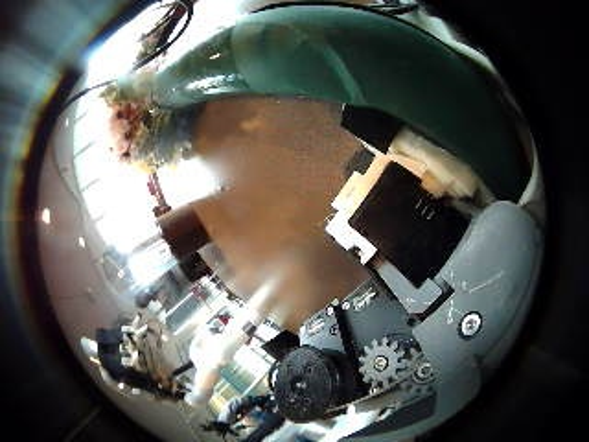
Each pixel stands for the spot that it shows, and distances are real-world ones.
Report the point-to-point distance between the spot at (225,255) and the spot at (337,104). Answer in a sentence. The vector from the spot at (225,255) to the spot at (337,104) has a length of 12.2 inches.
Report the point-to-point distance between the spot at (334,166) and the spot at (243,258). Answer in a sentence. The vector from the spot at (334,166) to the spot at (243,258) has a length of 8.2 inches.
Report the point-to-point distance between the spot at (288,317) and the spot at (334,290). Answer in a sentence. The vector from the spot at (288,317) to the spot at (334,290) has a length of 7.6 inches.
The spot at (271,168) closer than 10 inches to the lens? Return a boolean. true
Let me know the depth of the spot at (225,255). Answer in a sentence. The distance between the lens and the spot at (225,255) is 11.0 inches.
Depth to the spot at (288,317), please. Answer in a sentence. The distance from the camera to the spot at (288,317) is 10.1 inches.
